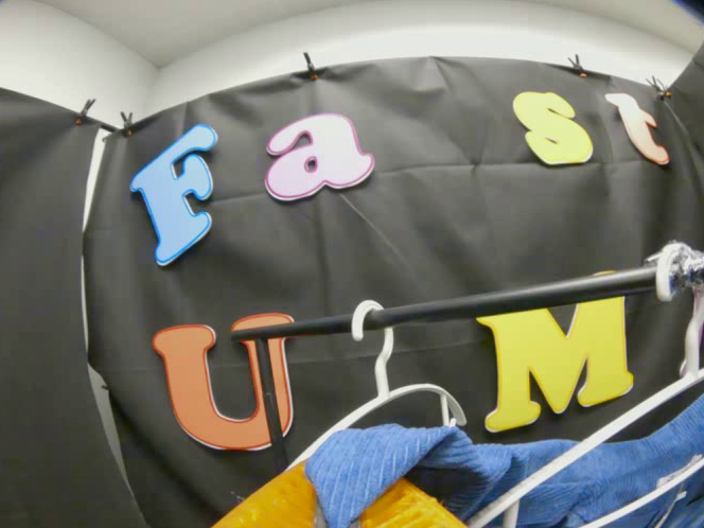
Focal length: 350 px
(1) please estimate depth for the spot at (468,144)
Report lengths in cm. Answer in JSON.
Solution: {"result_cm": 60.3}
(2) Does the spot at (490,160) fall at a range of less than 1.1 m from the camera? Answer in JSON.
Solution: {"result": true}
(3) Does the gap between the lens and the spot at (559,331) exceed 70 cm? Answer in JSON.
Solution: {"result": false}
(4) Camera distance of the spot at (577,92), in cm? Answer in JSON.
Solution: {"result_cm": 62.6}
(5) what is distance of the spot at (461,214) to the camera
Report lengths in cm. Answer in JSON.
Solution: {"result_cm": 56.0}
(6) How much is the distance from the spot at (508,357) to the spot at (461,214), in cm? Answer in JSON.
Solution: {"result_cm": 28.3}
